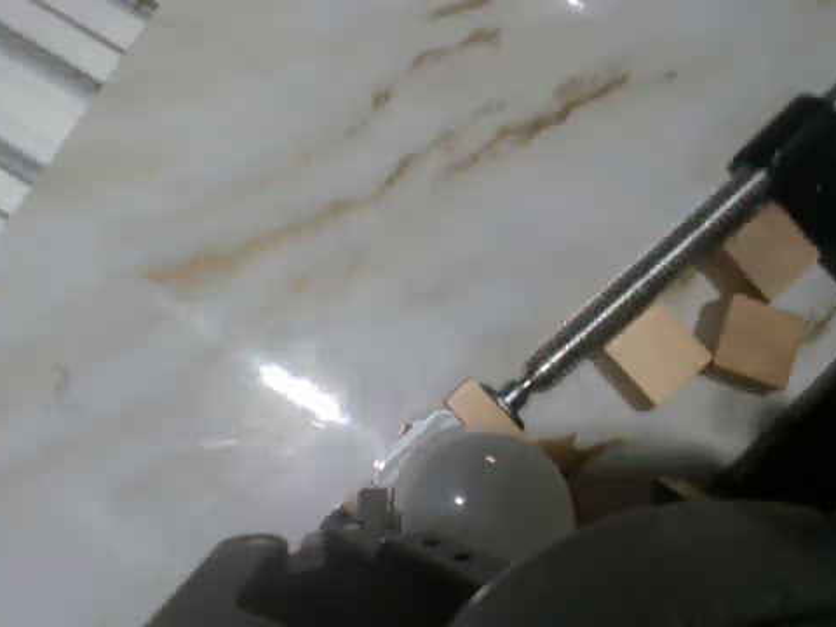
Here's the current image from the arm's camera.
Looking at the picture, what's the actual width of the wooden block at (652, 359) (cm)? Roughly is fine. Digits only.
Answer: 4
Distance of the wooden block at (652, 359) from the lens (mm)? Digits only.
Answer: 317
